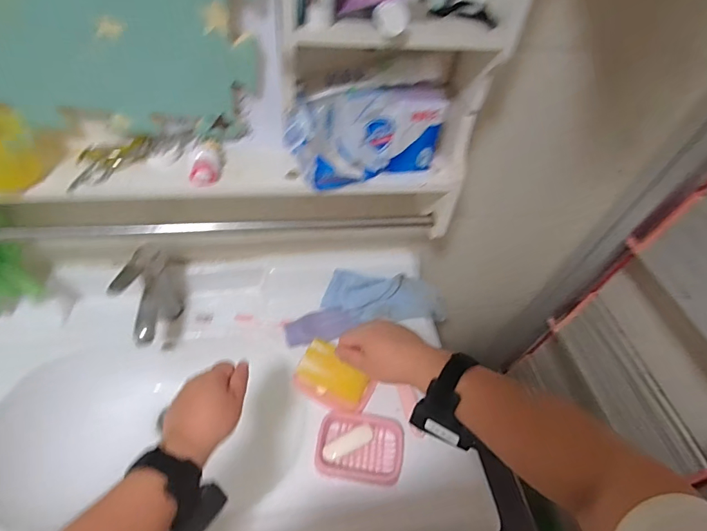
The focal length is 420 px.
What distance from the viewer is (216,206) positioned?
674mm

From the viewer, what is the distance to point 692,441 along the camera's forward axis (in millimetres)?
577

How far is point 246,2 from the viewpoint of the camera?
447mm

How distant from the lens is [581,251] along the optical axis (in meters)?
0.75

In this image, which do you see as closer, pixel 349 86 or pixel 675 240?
pixel 349 86

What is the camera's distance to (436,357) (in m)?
0.45

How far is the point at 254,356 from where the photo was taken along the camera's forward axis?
0.76 meters

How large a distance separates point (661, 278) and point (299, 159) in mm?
518

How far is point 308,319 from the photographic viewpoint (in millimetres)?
746

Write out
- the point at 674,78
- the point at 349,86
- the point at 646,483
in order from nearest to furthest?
1. the point at 646,483
2. the point at 349,86
3. the point at 674,78

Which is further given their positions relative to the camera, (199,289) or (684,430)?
(199,289)

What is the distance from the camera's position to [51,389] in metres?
0.69

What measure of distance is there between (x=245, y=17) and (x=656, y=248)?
2.009 feet

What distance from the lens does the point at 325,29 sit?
0.39 meters

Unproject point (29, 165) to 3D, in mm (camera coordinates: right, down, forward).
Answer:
(-377, -116, 474)

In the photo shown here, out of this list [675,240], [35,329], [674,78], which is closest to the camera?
[675,240]

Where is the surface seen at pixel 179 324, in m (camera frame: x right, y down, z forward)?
(-0.315, 0.107, 0.749)

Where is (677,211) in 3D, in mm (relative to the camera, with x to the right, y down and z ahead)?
(434, -72, 570)

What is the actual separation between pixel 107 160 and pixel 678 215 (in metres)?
0.74

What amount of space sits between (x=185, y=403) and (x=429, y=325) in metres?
0.46

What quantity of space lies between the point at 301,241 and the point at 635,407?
608 millimetres

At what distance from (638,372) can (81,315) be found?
0.93m

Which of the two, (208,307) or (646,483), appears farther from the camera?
(208,307)
